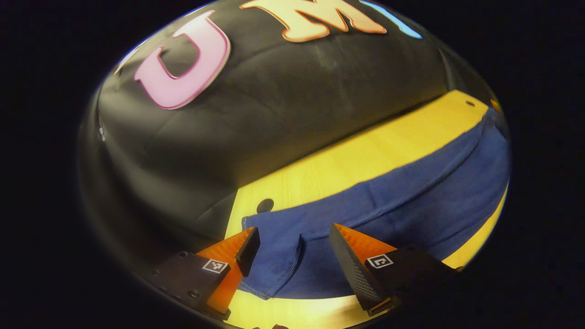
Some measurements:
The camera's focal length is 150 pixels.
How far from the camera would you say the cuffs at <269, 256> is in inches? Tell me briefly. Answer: I'd estimate 8.9 inches.
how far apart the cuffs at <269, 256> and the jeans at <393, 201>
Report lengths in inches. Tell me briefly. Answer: About 9.8 inches.
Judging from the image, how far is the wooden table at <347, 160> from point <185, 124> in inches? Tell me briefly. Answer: My estimate is 17.9 inches.
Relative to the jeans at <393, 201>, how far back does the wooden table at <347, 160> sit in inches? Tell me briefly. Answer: Roughly 5.7 inches.
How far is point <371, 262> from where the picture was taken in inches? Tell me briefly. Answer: It's 2.6 inches away.
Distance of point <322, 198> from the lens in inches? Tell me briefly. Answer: That's 11.1 inches.
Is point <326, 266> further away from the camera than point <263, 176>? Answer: No
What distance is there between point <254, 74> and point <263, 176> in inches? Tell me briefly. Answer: Around 14.1 inches, point to point.
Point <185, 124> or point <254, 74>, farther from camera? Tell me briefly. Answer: The farther one is point <185, 124>.
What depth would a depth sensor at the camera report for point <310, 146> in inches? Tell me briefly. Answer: Somewhere near 15.9 inches.
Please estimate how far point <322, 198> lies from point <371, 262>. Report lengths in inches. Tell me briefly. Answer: Around 8.6 inches.
